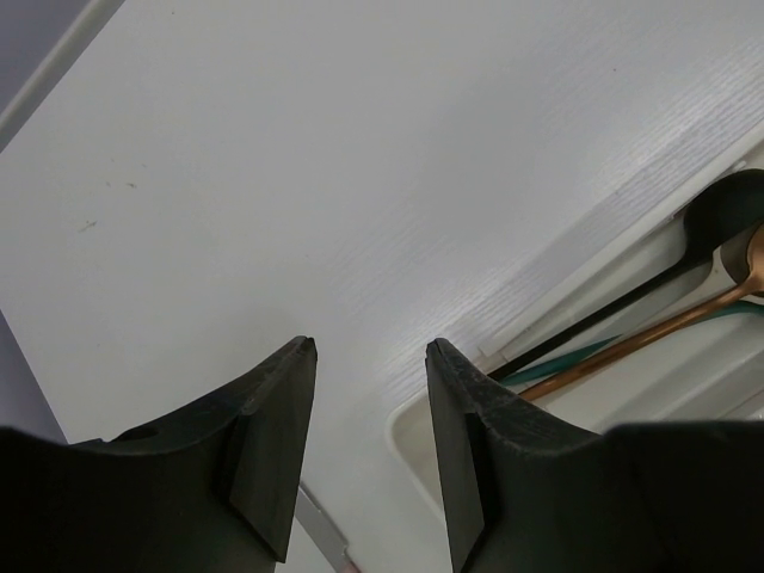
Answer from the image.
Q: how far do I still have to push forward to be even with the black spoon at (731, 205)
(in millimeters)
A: 79
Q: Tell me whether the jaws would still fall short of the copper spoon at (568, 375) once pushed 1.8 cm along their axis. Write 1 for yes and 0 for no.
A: 1
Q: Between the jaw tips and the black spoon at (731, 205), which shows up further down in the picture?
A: the jaw tips
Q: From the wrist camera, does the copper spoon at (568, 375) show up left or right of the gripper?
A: right
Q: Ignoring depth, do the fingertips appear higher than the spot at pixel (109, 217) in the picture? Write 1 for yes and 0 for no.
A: 0
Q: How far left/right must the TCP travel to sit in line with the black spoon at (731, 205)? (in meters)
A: right 0.161
